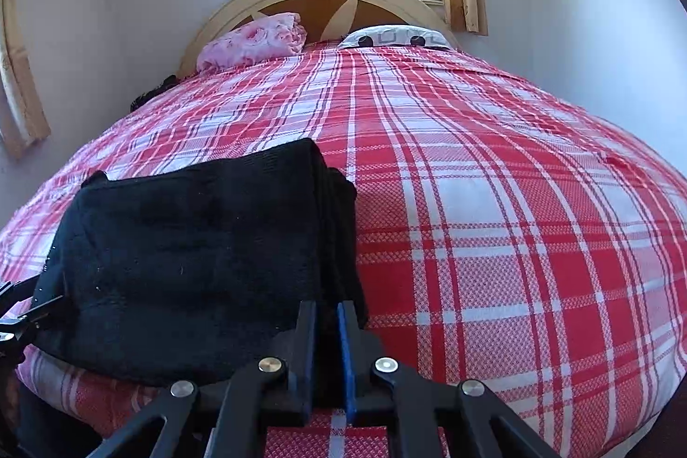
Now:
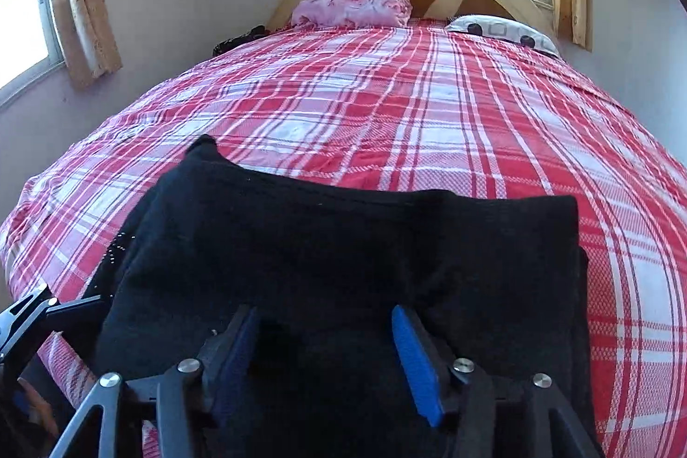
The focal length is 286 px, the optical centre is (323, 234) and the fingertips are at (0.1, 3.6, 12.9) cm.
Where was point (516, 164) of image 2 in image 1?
[332, 142]
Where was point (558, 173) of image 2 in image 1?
[373, 139]
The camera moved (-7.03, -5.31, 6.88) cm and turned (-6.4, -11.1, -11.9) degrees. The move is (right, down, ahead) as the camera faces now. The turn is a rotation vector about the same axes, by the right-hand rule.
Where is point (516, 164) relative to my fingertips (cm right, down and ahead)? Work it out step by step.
Same point in image 1: (332, 142)
Lens distortion: too large to triangulate
Estimated depth ≈ 17.6 cm
Right of the camera ≈ 14.8 cm
Down from the camera ≈ -5.3 cm
Offset = (right, down, depth) - fingertips = (14.8, -5.3, 17.6) - (0.1, 3.6, 12.9) = (14.7, -8.9, 4.7) cm
Would closing now pinch that exact spot? no
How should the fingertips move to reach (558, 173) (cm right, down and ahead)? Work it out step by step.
Same point in image 1: (373, 139)
Lens distortion: too large to triangulate
Estimated depth ≈ 16.2 cm
Right of the camera ≈ 18.4 cm
Down from the camera ≈ -4.8 cm
Offset = (right, down, depth) - fingertips = (18.4, -4.8, 16.2) - (0.1, 3.6, 12.9) = (18.3, -8.4, 3.3) cm
Would closing now pinch that exact spot? no
